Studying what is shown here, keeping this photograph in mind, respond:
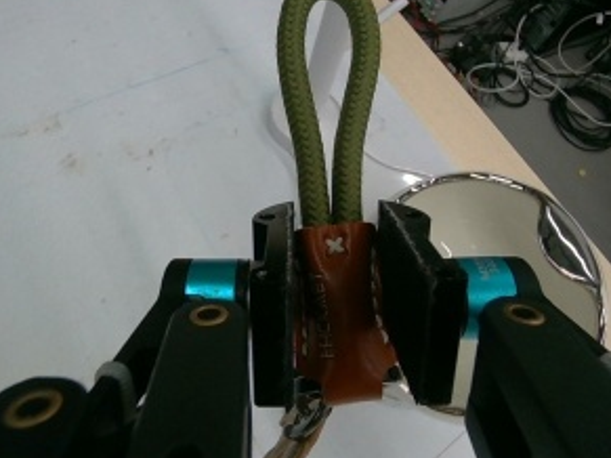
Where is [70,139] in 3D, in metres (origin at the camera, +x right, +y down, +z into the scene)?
(-0.169, -0.064, 0.321)

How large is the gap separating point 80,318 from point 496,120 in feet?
4.129

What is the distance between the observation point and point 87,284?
0.285 m

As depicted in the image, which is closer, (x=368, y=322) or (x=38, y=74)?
(x=368, y=322)

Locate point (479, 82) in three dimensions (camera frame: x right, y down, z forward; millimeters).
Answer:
(499, -419, 1319)

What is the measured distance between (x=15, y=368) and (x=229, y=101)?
235 millimetres

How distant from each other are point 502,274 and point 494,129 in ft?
1.276

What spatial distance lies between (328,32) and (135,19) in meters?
0.202

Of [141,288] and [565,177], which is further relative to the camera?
[565,177]

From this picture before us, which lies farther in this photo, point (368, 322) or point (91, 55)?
point (91, 55)

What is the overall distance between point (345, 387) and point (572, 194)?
1.343 meters

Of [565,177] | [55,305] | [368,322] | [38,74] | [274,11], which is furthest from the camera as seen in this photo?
[565,177]

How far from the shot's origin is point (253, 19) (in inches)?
15.70

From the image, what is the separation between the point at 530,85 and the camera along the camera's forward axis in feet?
4.421

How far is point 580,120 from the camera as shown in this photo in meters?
1.330

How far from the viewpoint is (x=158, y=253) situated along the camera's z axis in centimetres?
30.2

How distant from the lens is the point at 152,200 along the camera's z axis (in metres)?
0.315

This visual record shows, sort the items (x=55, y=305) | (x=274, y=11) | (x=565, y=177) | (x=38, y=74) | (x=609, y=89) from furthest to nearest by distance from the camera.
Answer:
(x=609, y=89) → (x=565, y=177) → (x=274, y=11) → (x=38, y=74) → (x=55, y=305)

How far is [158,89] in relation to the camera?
352 mm

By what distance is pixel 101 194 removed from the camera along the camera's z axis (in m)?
0.310

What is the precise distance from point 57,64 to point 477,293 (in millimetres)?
371

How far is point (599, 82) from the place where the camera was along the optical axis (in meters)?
1.380

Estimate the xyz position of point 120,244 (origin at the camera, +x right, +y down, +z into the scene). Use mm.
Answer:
(-123, 10, 299)
